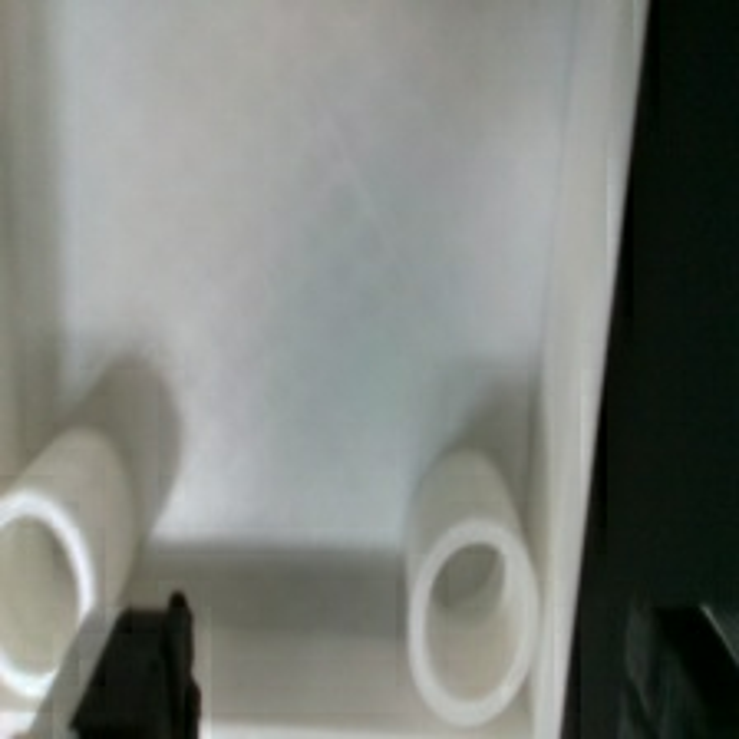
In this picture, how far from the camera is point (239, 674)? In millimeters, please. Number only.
184
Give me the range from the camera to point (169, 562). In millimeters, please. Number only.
178
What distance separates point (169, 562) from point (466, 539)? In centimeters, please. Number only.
10.0
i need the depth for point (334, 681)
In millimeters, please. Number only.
183
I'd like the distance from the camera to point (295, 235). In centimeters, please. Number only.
16.0
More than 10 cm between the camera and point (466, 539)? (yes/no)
Yes
